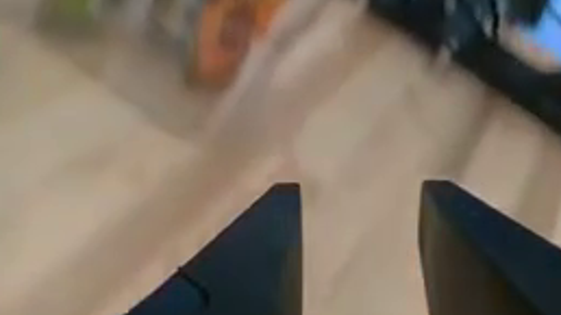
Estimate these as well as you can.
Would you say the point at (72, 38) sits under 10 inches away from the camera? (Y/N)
N.
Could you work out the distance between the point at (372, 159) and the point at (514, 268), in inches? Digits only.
19.6
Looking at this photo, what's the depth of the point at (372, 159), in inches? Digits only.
22.5
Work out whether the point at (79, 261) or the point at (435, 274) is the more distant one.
point at (79, 261)
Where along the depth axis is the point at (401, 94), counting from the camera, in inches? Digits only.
26.0
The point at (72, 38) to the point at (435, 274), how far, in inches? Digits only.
18.3
